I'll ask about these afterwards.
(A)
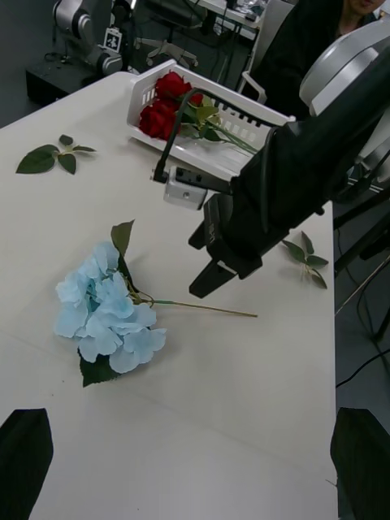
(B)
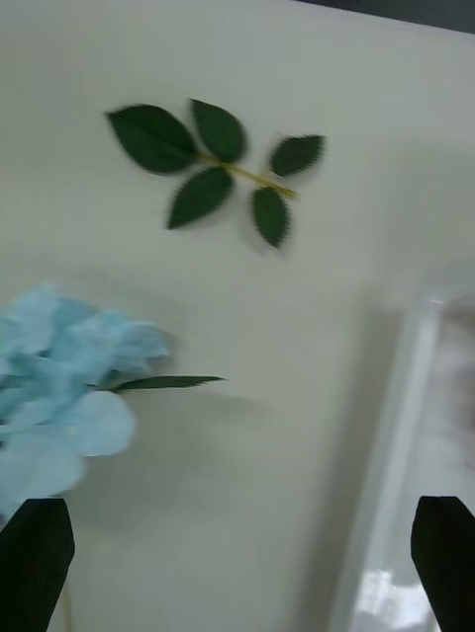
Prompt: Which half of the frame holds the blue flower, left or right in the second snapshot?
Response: Left.

